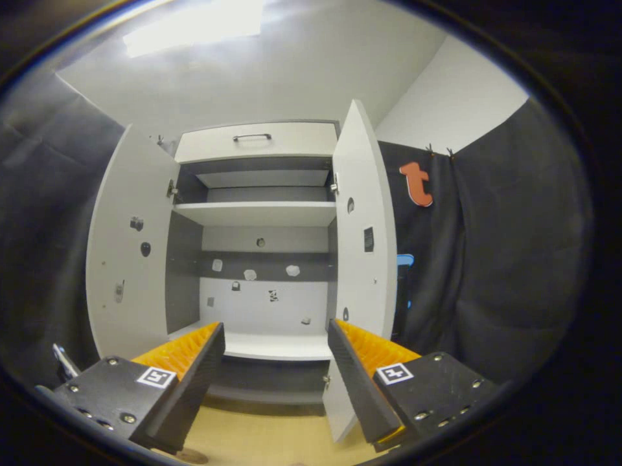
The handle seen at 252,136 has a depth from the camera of 55.2 centimeters.
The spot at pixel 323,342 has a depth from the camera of 62.0 centimeters.
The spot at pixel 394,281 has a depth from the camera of 24.4 centimeters.
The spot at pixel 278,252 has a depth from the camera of 78.7 centimeters.
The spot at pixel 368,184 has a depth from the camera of 31.0 centimeters.
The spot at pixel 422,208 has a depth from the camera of 96.1 centimeters.
